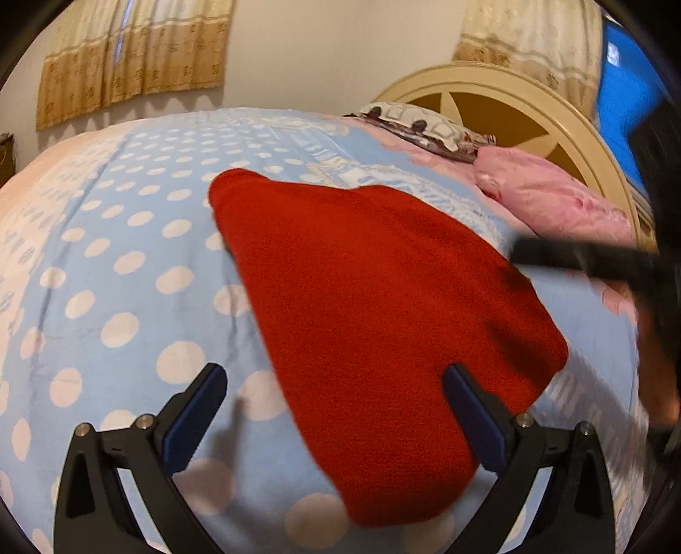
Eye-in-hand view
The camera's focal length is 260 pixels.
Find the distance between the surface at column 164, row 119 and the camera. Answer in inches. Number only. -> 24.6
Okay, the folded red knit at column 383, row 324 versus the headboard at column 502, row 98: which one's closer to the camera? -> folded red knit
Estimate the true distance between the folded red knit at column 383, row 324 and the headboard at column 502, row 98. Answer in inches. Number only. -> 48.8
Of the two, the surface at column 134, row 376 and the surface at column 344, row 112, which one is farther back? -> surface at column 344, row 112
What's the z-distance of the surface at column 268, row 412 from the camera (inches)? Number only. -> 4.7
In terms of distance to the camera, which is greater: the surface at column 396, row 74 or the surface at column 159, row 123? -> surface at column 396, row 74
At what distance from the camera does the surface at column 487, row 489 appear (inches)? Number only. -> 3.6
